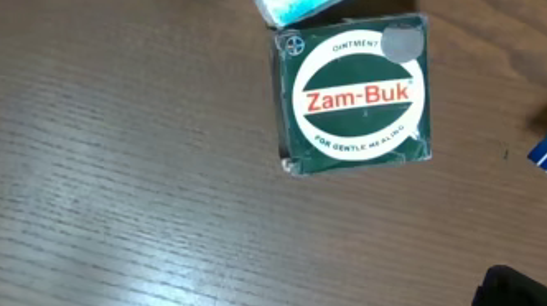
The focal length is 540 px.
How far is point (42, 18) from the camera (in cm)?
23.6
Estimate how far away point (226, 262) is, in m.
0.263
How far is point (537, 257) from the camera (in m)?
0.269
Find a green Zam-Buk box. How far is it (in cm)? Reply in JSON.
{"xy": [350, 66], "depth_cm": 22.2}
